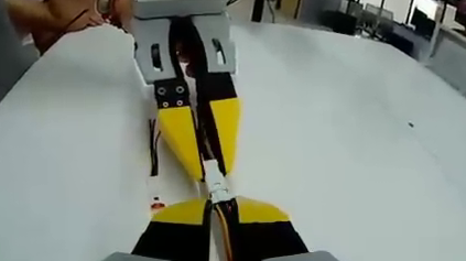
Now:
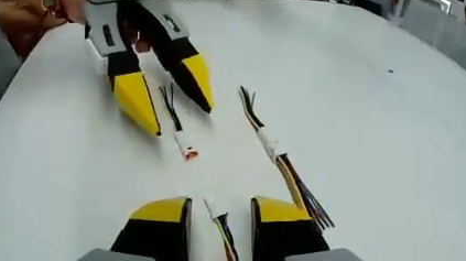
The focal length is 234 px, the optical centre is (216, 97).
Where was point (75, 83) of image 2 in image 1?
[73, 97]
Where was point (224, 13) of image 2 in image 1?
[250, 40]
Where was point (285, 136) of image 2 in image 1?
[275, 197]
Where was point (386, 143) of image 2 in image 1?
[389, 215]
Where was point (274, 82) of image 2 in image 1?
[280, 128]
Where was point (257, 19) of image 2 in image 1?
[279, 50]
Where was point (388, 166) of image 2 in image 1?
[384, 244]
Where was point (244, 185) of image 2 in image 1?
hidden
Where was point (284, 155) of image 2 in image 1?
hidden
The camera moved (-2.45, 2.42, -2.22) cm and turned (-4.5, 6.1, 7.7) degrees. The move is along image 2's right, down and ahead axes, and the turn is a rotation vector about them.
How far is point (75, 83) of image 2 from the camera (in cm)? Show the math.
In image 1: (73, 97)
Lens distortion: too large to triangulate
Depth by eye ≈ 24.6 cm
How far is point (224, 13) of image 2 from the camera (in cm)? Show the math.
In image 1: (250, 40)
Lens distortion: small
With the camera's turn undone = (250, 40) rotated by (4.5, -6.1, -7.7) degrees = (216, 18)
Parallax in x = 216 - 224 = -8 px, too small to triangulate
Depth by eye ≈ 50.4 cm
